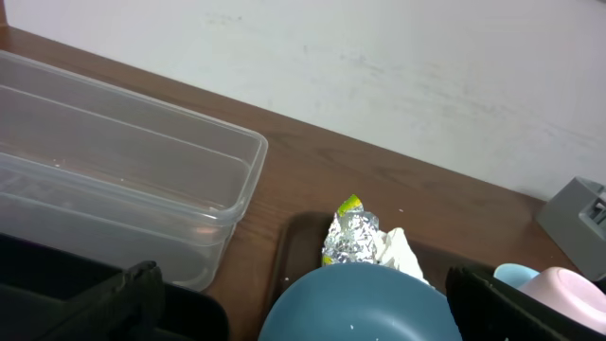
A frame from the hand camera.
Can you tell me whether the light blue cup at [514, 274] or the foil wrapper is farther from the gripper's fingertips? light blue cup
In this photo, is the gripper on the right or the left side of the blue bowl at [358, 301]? left
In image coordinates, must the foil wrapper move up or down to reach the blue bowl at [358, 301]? down
